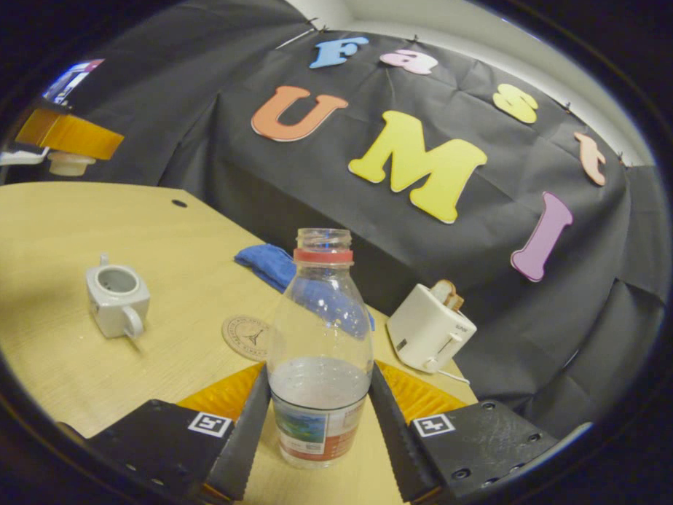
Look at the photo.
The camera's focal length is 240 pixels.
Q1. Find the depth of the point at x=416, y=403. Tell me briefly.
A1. 0.081 m.

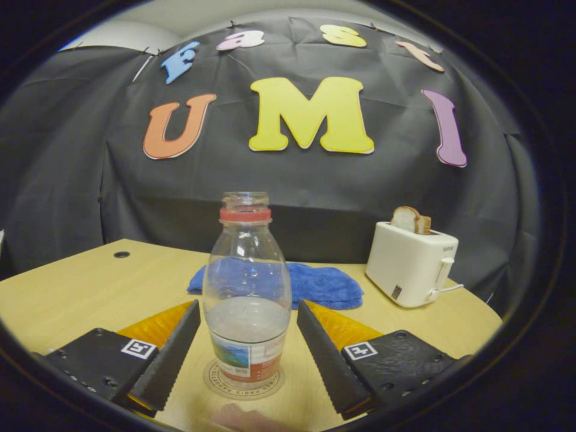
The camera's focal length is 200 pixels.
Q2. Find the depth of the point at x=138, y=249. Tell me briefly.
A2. 0.500 m.

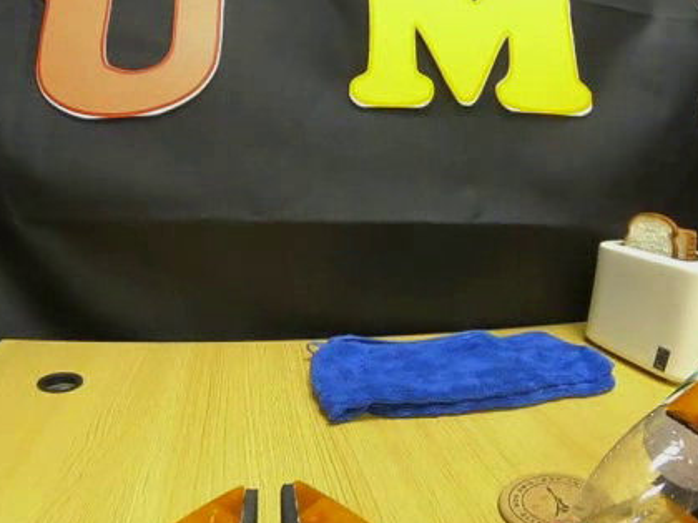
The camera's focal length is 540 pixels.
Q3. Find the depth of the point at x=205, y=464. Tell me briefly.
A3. 0.389 m.

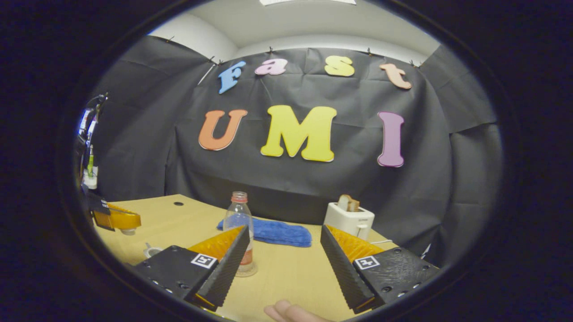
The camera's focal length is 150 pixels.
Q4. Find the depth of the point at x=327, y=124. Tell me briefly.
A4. 0.649 m.

